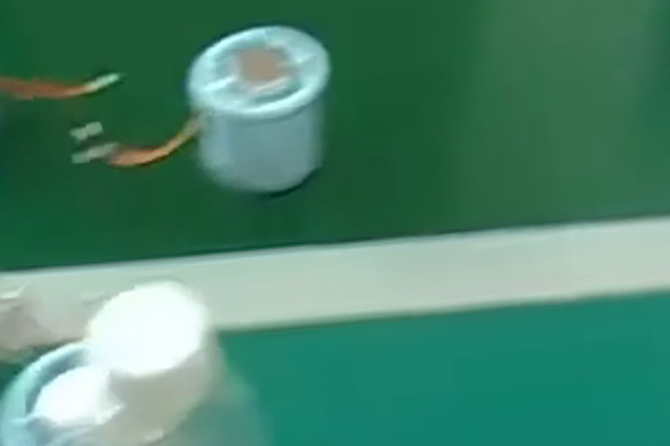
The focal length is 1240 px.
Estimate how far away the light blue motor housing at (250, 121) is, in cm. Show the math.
Edge pixels: (262, 26), (262, 195)
True size ≈ 8.1 cm
Apparent size = 195 - 26 = 169 px
Depth = focal length · true size / apparent size = 1240 · 8.1 / 169 = 59.4 cm
